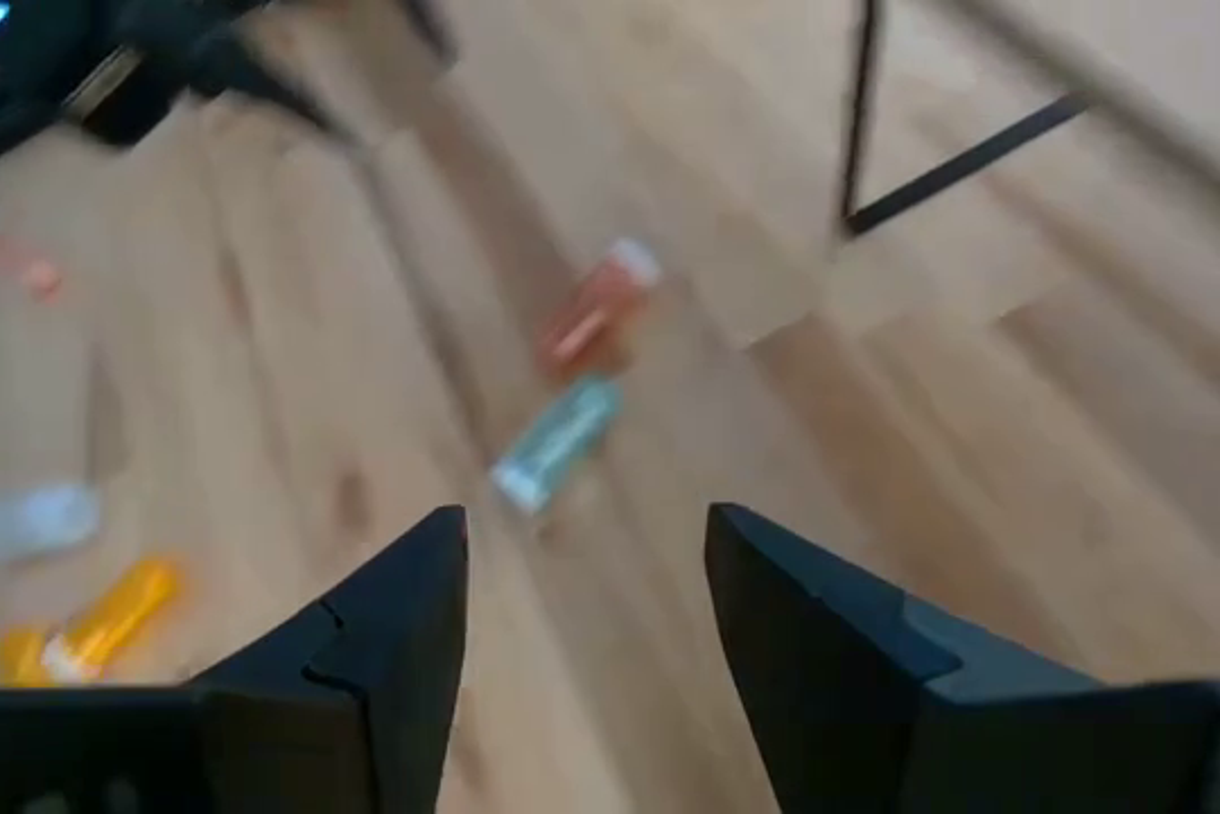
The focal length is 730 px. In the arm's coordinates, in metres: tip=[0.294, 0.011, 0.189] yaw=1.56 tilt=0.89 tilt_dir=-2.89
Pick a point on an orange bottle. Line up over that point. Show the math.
Orange bottle: at (613, 290)
Going straight down, the gripper lands at: (719, 693)
Gap right in the image ≈ -0.029 m
Gap up in the image ≈ 0.187 m
Image right, in the arm's axes = (cos(yaw), sin(yaw)) = (cos(1.56), sin(1.56)) = (0.011, 1.000)
Image up, in the arm's axes = (-sin(yaw), cos(yaw)) = (-1.000, 0.011)
Move = gap right · image right + gap up · image up = -0.029 · (0.011, 1.000) + 0.187 · (-1.000, 0.011) = (-0.187, -0.027) m
Target = tip + move = (0.294, 0.011) + (-0.187, -0.027) = (0.107, -0.016) m
Length of the move = √((-0.187)² + (-0.027)²) = 0.189 m
Lined up before moving (within 0.02 m)? 0.189 ≥ 0.02, so no
